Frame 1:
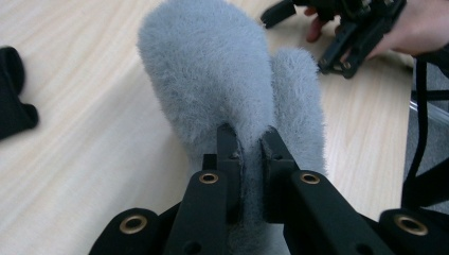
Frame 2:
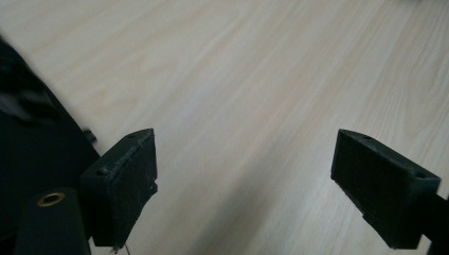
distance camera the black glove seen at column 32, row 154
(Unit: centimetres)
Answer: 11.8 cm
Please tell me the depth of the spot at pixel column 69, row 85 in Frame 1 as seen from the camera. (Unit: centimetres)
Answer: 21.4 cm
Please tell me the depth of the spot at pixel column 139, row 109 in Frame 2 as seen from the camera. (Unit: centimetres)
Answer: 15.4 cm
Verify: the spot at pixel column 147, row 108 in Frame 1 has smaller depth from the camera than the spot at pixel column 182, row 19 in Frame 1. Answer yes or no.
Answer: no
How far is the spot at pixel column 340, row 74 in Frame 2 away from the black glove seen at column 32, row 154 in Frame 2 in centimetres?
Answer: 20.9 cm
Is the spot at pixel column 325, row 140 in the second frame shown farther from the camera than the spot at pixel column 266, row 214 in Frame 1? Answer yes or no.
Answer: yes
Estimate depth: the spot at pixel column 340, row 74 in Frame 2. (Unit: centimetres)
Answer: 18.1 cm
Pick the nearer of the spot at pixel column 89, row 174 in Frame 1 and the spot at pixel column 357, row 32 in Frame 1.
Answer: the spot at pixel column 89, row 174 in Frame 1
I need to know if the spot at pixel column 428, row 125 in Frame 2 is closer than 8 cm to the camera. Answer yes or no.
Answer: no
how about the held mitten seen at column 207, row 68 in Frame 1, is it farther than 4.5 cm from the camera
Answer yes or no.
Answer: yes
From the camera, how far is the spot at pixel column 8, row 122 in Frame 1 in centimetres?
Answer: 18.0 cm
